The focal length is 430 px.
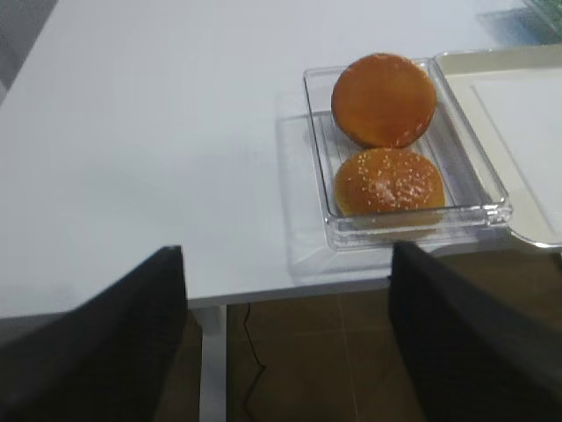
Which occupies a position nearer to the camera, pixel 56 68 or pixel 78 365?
pixel 78 365

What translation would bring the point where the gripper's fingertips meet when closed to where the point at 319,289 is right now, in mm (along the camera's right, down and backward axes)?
(28, 50, -218)

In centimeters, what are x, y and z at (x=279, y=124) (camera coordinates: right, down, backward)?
(-0.3, -7.1, -45.8)

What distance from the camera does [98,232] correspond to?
382 millimetres

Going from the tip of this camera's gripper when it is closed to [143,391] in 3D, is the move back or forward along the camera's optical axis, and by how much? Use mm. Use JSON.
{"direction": "back", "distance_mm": 28}

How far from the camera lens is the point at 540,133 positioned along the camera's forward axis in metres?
0.426

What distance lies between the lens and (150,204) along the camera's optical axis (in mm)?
399

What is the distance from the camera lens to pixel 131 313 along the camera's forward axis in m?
0.085

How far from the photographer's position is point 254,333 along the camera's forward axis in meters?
1.153

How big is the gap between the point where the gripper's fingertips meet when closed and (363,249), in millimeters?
239

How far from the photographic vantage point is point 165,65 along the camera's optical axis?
0.544 m

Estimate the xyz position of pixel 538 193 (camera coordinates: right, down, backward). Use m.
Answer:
(0.224, 0.003, -0.379)

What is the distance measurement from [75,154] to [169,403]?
31.37 inches

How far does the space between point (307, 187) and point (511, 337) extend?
329mm

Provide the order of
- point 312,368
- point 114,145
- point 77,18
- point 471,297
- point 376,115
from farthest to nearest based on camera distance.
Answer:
point 312,368 → point 77,18 → point 114,145 → point 376,115 → point 471,297

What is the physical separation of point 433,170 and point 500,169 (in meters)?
0.080

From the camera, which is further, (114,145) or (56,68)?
(56,68)

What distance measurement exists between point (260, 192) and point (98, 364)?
331 mm

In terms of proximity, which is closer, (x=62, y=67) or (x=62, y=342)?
(x=62, y=342)

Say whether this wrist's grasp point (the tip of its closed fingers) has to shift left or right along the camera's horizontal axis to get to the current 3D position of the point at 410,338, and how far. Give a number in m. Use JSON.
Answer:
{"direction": "right", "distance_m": 0.030}

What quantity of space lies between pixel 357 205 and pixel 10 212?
0.320m

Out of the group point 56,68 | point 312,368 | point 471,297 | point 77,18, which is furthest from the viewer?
point 312,368

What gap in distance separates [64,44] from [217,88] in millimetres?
252

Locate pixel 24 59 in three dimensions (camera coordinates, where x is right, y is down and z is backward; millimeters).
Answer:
(-356, -181, -598)

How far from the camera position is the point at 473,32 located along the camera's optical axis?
21.42 inches

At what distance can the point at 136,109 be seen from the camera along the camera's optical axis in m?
0.491

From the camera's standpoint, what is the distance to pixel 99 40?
594mm
